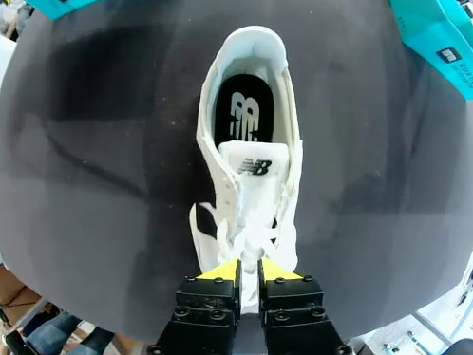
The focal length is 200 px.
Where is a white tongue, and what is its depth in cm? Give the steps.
Pixel: (260, 164)
Endpoints: (252, 218), (254, 143)
Size in pixels = √((254 - 252)² + (218 - 143)²) = 75 px
Physical size ≈ 4.9 cm
Depth = focal length × physical size / size in pixels = 200 × 4.9 / 75 = 13.1 cm
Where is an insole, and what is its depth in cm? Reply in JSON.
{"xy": [246, 102], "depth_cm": 18.3}
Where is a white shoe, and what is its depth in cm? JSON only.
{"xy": [248, 132], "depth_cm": 19.0}
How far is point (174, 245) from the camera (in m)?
0.24
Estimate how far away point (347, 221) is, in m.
0.26
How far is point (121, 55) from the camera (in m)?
0.20
